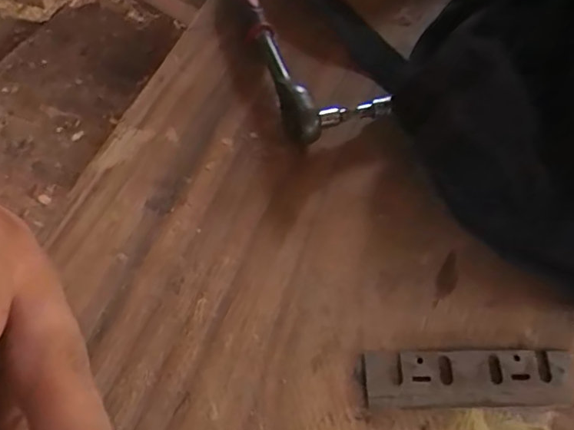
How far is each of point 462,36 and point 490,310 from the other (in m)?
0.161

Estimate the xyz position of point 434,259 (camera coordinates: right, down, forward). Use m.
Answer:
(0.085, 0.026, 0.295)

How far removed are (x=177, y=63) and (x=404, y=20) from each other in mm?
165

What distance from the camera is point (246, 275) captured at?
284mm

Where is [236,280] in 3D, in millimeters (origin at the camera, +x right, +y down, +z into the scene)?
(-28, 36, 283)

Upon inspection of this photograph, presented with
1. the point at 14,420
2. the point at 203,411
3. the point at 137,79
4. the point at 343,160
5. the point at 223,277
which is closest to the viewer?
the point at 14,420

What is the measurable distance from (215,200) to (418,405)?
0.156 m

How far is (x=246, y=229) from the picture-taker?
29.7 centimetres

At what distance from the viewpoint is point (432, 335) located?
0.910 ft

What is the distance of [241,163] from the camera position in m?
0.313

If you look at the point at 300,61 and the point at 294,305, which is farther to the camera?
the point at 300,61

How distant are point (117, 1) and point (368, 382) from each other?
1.214 m

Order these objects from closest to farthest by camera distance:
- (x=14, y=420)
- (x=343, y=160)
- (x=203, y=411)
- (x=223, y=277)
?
1. (x=14, y=420)
2. (x=203, y=411)
3. (x=223, y=277)
4. (x=343, y=160)

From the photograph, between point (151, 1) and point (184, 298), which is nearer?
point (184, 298)

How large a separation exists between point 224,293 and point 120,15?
1.138 meters

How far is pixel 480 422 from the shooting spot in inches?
10.27

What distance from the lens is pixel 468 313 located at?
0.282 m

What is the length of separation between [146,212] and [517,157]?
0.214 metres

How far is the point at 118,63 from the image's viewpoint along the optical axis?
119.3 cm

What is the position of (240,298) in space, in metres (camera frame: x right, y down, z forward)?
(-0.025, 0.045, 0.280)

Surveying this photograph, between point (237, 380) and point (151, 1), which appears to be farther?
point (151, 1)

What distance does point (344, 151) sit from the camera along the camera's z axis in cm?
32.1

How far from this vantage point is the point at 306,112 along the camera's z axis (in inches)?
11.78
